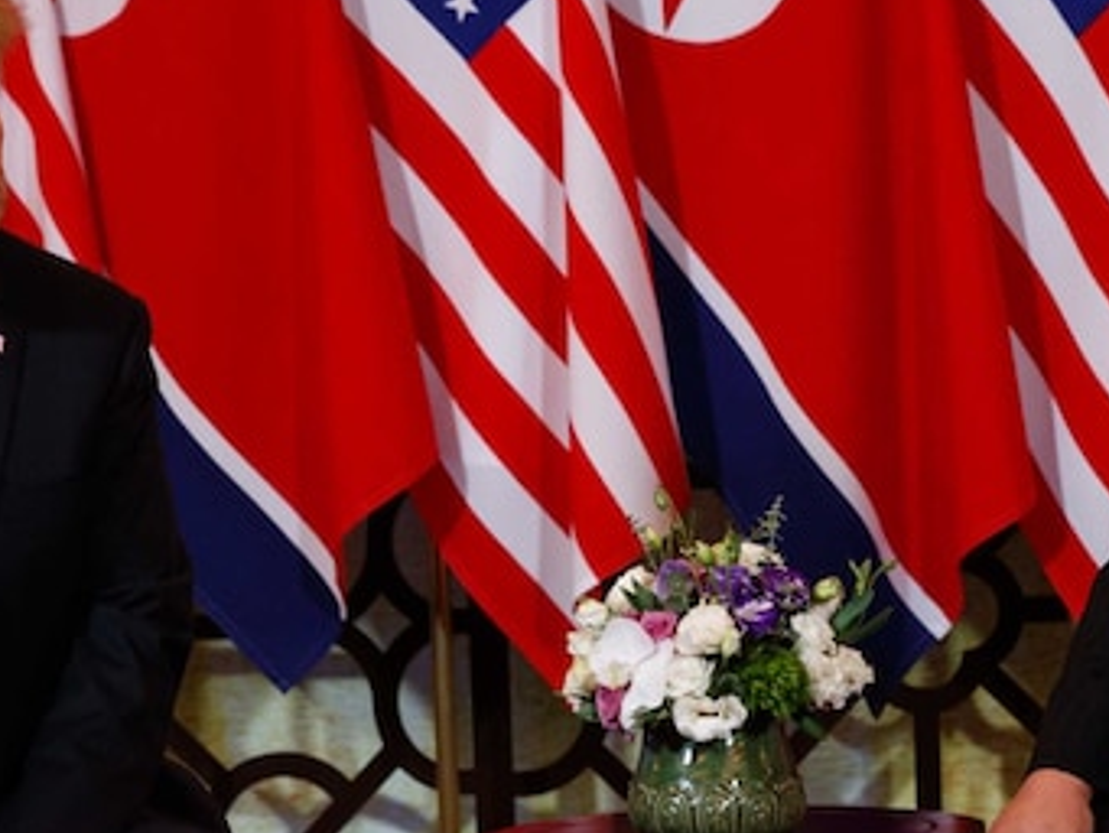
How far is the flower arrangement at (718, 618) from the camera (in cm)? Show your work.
Opposite edges: (571, 618), (868, 618)
Actual size ≈ 28.9 cm
Size in the image = 868 - 571 = 297 px
Focal length ≈ 3480 px
Distance from the camera = focal length × actual size / size in the image = 3480 × 28.9 / 297 = 338.6 cm
